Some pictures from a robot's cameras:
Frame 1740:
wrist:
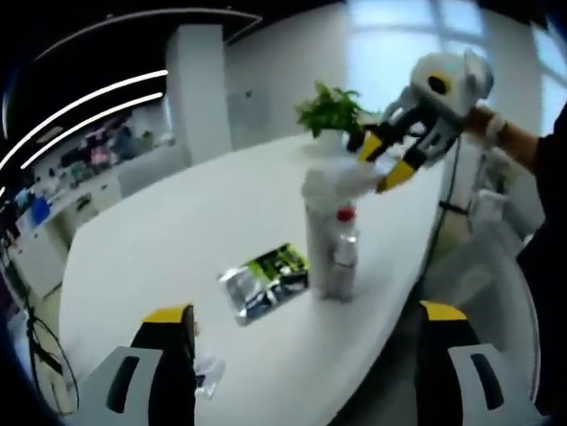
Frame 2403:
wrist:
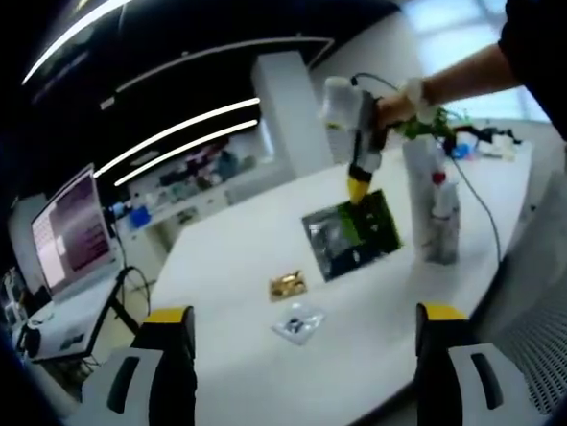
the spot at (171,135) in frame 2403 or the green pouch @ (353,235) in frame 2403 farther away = the spot at (171,135) in frame 2403
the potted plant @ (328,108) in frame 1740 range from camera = 912 millimetres
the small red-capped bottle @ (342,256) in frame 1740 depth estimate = 235 millimetres
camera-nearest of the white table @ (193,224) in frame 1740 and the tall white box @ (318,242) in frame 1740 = the tall white box
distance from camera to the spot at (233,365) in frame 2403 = 207 millimetres
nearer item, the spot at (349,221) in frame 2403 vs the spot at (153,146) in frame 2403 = the spot at (349,221) in frame 2403
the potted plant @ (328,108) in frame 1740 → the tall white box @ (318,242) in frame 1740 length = 899 millimetres
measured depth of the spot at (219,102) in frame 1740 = 2458 millimetres
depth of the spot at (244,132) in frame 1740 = 3266 millimetres
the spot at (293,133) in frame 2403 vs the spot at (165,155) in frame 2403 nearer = the spot at (293,133) in frame 2403
